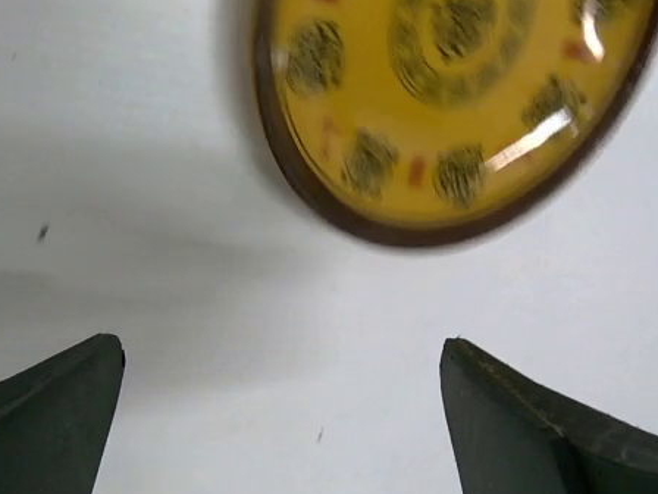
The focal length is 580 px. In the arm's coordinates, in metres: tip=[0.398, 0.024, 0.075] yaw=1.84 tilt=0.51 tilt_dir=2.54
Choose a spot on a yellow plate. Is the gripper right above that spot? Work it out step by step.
Yellow plate: at (445, 66)
Going straight down, the gripper lands at: (211, 238)
Offset right in the picture ≈ 0.083 m
Offset up in the picture ≈ 0.053 m
Picture right, in the arm's axes = (cos(yaw), sin(yaw)) = (cos(1.84), sin(1.84)) = (-0.266, 0.964)
Picture up, in the arm's axes = (-sin(yaw), cos(yaw)) = (-0.964, -0.266)
Move = offset right × picture right + offset up × picture up = 0.083 × (-0.266, 0.964) + 0.053 × (-0.964, -0.266) = (-0.073, 0.066) m
New position = tip + move = (0.398, 0.024) + (-0.073, 0.066) = (0.325, 0.090) m
Length of the move = √((-0.073)² + 0.066²) = 0.098 m
Lined up (within 0.02 m)? 0.098 ≥ 0.02, so no
